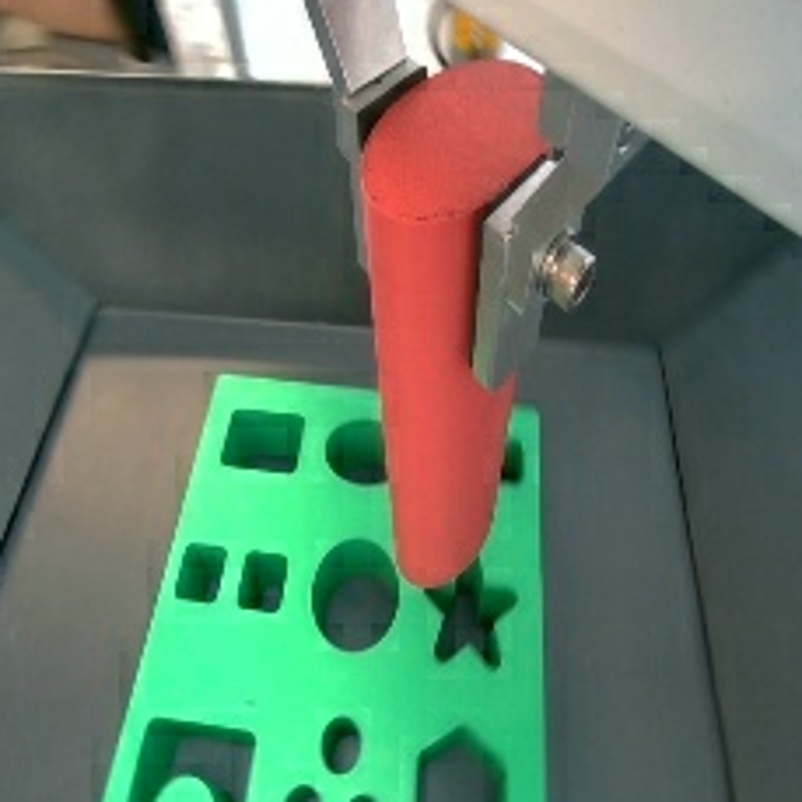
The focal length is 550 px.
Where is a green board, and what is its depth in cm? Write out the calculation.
Location: (292, 688)
Edge pixels: (155, 611), (541, 611)
Size in the image = 541 - 155 = 386 px
Real size ≈ 22.8 cm
Distance from the camera = focal length * real size / size in the image = 550 * 22.8 / 386 = 32.5 cm
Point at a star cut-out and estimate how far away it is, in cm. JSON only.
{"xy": [471, 611], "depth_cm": 36.8}
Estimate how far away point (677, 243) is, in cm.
41.2
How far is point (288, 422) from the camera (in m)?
0.385
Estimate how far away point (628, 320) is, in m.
0.453
